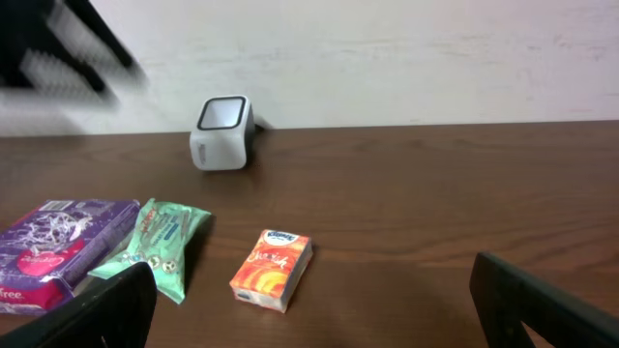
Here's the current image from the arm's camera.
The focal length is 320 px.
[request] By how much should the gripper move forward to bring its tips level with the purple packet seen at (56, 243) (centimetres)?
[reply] 16.5 centimetres
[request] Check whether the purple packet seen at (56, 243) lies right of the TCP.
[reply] nope
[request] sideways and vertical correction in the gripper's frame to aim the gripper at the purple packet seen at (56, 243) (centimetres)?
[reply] left 23.7 centimetres and down 11.1 centimetres
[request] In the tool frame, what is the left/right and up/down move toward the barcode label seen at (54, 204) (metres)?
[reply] left 0.287 metres and down 0.107 metres
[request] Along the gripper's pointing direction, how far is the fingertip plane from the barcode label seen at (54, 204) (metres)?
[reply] 0.231 metres
